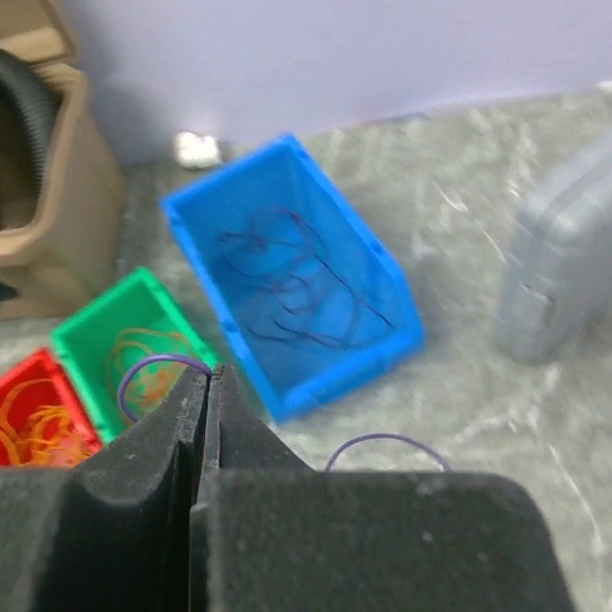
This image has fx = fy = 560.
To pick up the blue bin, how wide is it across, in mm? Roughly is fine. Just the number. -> 151
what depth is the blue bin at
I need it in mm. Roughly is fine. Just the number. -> 600
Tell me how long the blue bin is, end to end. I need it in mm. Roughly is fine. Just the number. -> 251
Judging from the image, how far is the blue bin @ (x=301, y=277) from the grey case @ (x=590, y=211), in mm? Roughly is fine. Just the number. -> 300
